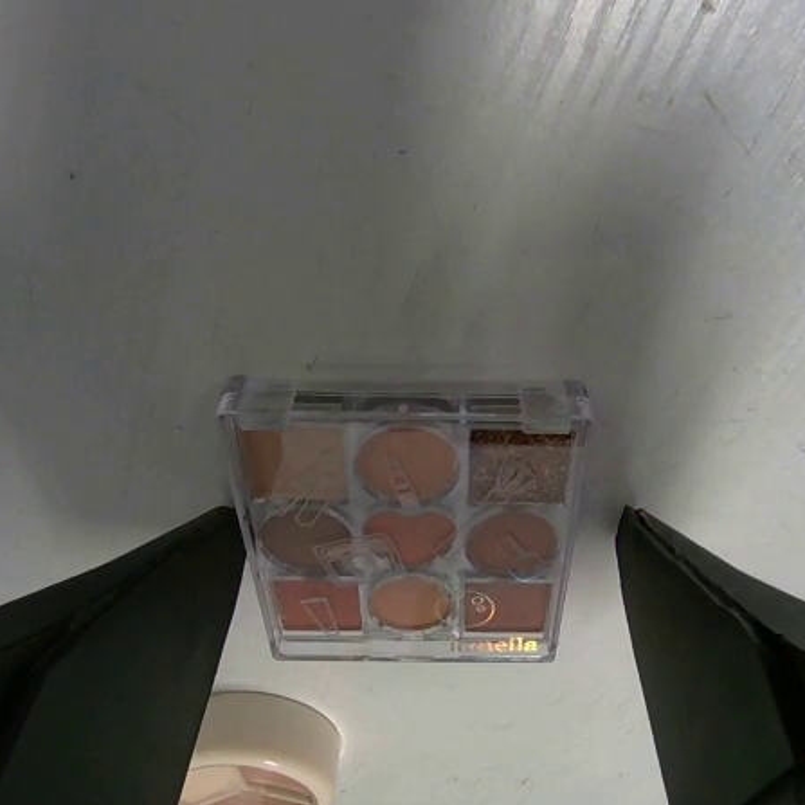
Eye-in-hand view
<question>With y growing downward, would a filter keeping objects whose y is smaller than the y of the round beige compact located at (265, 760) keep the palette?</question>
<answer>yes</answer>
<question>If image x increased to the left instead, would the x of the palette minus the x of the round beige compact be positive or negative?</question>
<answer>negative</answer>
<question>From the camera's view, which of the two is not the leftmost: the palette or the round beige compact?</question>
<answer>the palette</answer>
